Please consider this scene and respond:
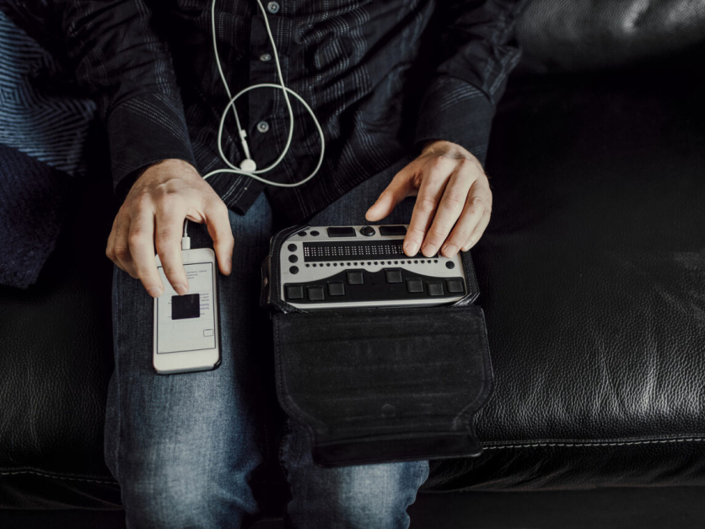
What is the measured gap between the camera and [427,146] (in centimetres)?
72

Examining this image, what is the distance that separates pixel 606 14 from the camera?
856 millimetres

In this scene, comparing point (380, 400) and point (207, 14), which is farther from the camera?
point (207, 14)

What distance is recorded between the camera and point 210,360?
0.56 meters

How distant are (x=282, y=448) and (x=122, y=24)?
0.67 meters

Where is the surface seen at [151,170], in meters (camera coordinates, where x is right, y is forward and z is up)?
(-0.29, 0.64, 0.14)

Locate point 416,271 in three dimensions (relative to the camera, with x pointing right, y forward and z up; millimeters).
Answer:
(82, 581, -9)

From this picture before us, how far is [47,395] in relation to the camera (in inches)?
23.8

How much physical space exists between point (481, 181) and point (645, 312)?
0.99 ft

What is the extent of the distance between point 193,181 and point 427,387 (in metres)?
0.41

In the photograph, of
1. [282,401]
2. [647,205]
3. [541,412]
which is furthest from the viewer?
[647,205]

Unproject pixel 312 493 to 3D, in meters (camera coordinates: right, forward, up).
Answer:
(-0.05, 0.55, -0.28)

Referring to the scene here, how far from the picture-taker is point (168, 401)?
1.79 feet

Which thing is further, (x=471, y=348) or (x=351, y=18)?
(x=351, y=18)

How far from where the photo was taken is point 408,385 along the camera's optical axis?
0.52m

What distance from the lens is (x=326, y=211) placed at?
27.6 inches

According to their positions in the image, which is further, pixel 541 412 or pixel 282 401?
pixel 541 412

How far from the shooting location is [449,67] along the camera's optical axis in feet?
2.41

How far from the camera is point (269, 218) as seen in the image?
73cm

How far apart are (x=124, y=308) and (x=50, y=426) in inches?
7.5

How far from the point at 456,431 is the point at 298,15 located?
2.03 feet

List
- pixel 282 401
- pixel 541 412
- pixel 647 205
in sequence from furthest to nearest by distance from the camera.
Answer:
1. pixel 647 205
2. pixel 541 412
3. pixel 282 401

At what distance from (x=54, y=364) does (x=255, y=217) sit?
350 millimetres
